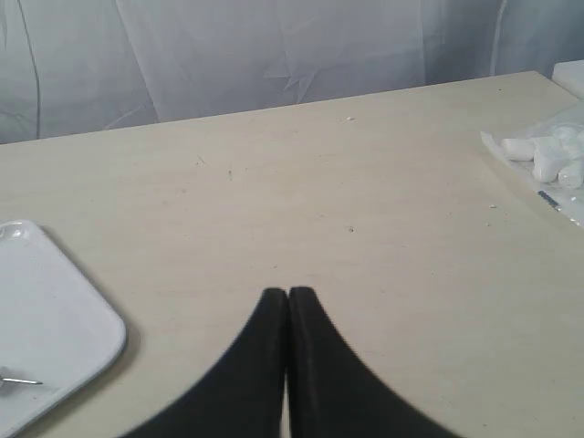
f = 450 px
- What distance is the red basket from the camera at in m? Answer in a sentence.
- There isn't a red basket in this view.
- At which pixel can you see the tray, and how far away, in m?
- (x=55, y=310), 0.37 m
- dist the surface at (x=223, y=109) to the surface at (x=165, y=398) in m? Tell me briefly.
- Close to 0.58 m.
